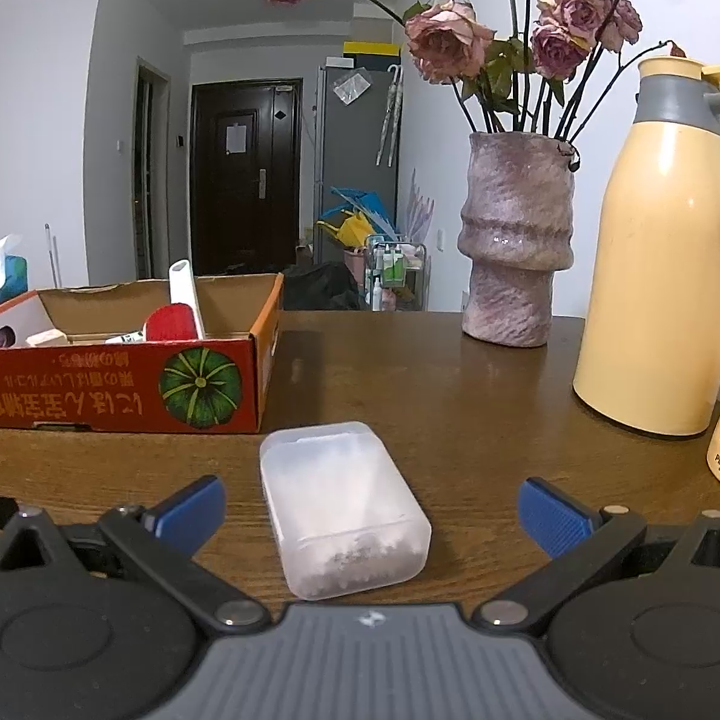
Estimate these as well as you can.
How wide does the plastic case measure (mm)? 62 mm
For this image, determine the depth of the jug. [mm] 276 mm
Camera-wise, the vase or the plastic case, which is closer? the plastic case
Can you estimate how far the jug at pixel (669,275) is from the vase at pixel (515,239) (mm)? 194 mm
